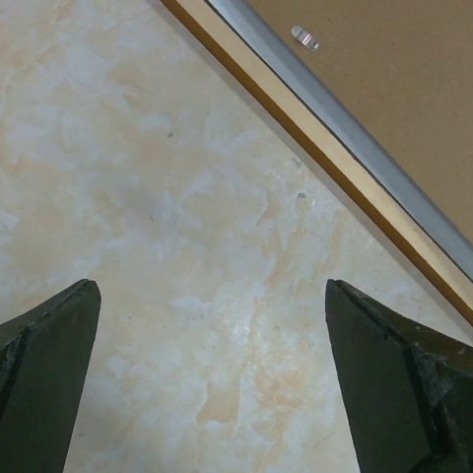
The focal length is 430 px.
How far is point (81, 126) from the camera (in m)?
0.309
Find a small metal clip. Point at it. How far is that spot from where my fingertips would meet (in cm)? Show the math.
Where the fingertips would meet: pixel (211, 292), depth ≈ 14.9 cm
Small metal clip: pixel (304, 36), depth ≈ 32.2 cm
Ahead = object depth - fingertip depth = 32.2 - 14.9 = 17.3 cm
Right of the fingertips ≈ 7.1 cm
Down from the fingertips ≈ -17.1 cm
Straight-line distance = √(ahead² + right² + down²) = √(17.3² + 7.1² + (-17.1)²) = 25.3 cm
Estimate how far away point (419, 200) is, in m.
0.336
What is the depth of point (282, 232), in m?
0.323
